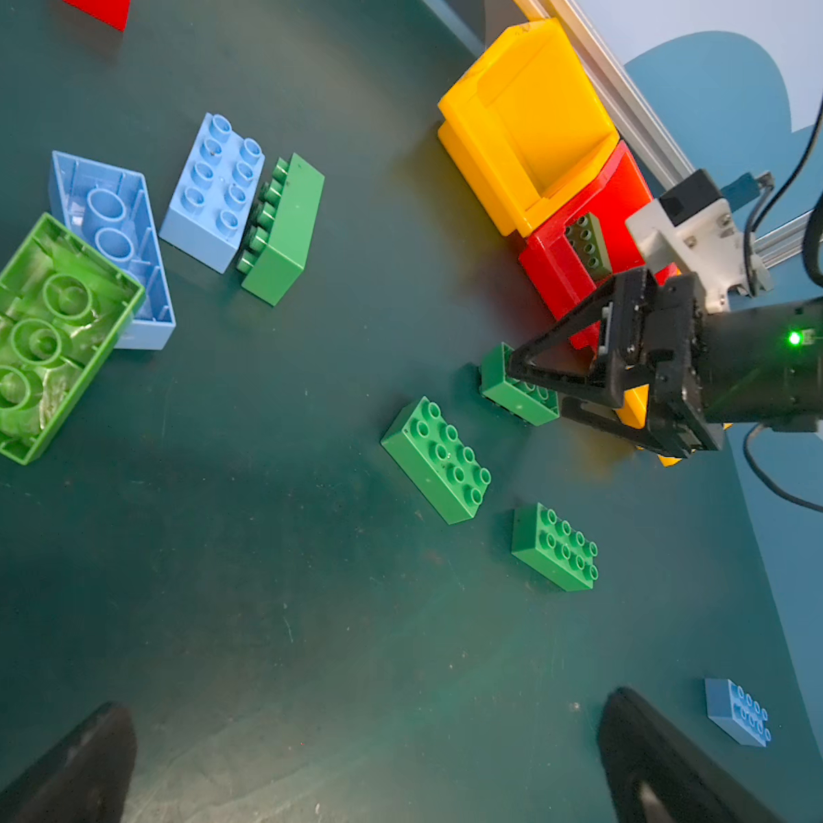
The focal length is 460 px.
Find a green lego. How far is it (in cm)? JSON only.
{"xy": [20, 364], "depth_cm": 14.1}
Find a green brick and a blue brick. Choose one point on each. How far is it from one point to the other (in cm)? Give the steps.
Green brick: pixel (271, 261), depth ~ 21.3 cm
Blue brick: pixel (202, 227), depth ~ 20.2 cm
Difference in the image plane ~ 3.0 cm
Depth difference = 21.3 - 20.2 = 1.1 cm
Total distance = sqrt(difference in the image plane**2 + depth difference**2) = sqrt(3.0**2 + 1.1**2) = 3.2 cm
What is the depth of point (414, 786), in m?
0.212
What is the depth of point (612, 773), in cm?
8.7
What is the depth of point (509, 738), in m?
0.255
